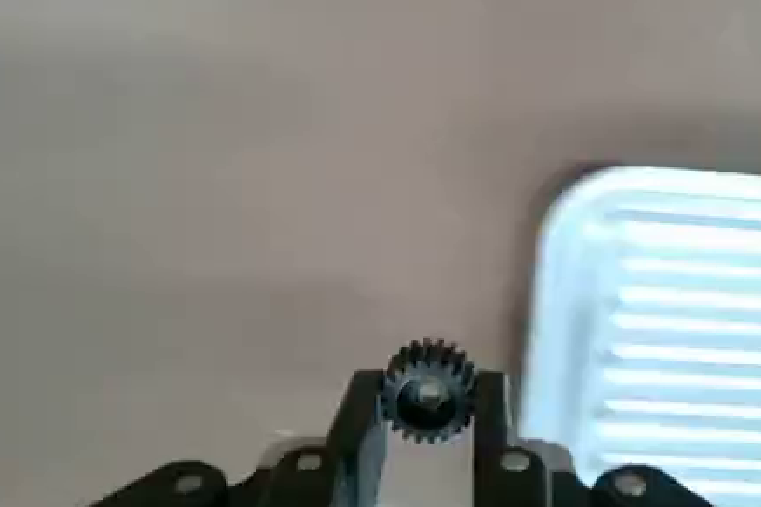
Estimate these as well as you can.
1. Hey, how wide's the small dark toothed gear at 432,375?
Approximately 20mm
